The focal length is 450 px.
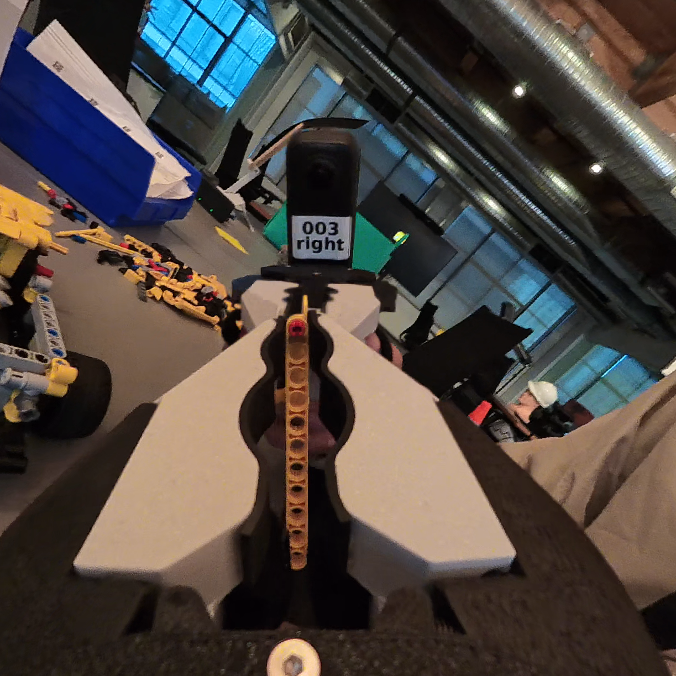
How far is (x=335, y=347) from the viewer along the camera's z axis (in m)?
0.115

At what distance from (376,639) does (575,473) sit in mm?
406

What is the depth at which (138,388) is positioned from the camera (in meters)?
0.304

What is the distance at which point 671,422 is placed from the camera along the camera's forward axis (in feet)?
1.182

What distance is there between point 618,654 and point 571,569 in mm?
11

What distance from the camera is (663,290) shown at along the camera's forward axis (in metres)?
5.337

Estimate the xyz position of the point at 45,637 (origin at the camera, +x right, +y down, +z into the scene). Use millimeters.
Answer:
(-37, 38, 51)

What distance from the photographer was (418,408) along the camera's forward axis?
0.311 ft

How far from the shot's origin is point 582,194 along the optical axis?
528.1 cm

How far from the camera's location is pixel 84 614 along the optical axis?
0.054 meters

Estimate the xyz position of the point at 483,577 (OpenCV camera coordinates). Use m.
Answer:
(0.020, 0.034, 0.064)

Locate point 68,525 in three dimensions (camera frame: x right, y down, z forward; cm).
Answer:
(-4.2, 2.9, 6.5)

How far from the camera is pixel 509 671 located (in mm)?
49

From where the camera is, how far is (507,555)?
66mm
